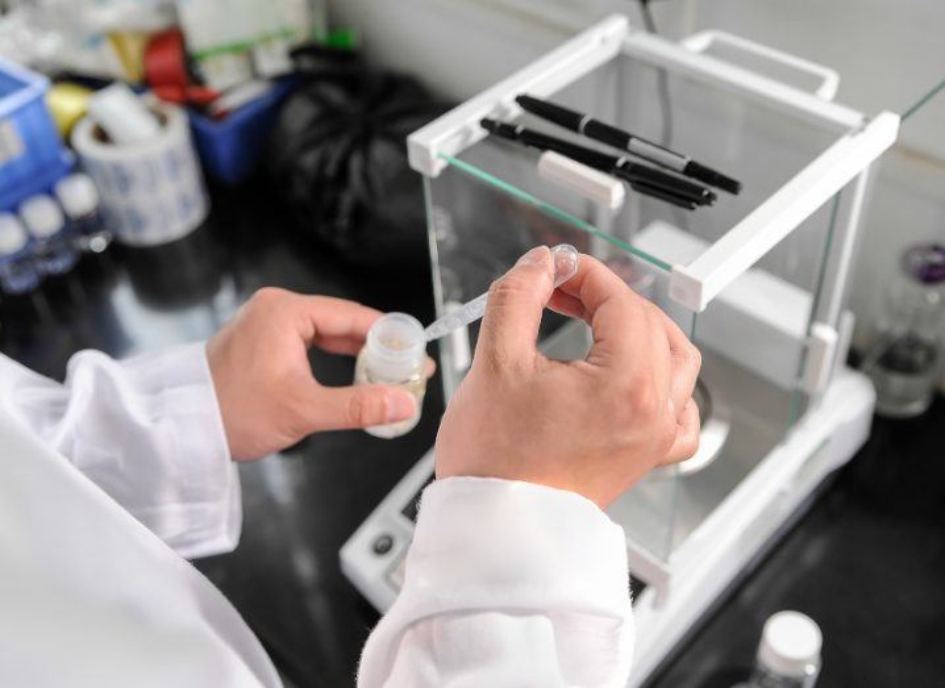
**Question:** teleop here, will the patterned tape roll at (146, 180) fit between the pads at 200 millimetres open? (Y/N)
**Answer:** Y

**Question:** open gripper how much for the black marker pen at (625, 141)? In millimetres, please. No need to be exact.
**Answer:** 9 millimetres

**Question:** Longest side of the black marker pen at (625, 141) — how long? In millimetres, please. No need to be exact.
**Answer:** 128 millimetres

**Question:** What depth does the camera see the black marker pen at (625, 141) at? In millimetres, please. No need to be exact.
**Answer:** 794 millimetres

**Question:** dist the patterned tape roll at (146, 180) to the black marker pen at (625, 141)? In millimetres, please. No need to be exact.
**Answer:** 475 millimetres

**Question:** Report the longest visible dimension of the black marker on balance at (612, 166). In millimetres, please. No need to be exact.
**Answer:** 126 millimetres

**Question:** Is the patterned tape roll at (146, 180) or the black marker on balance at (612, 166) the nearer one?
**Answer:** the black marker on balance

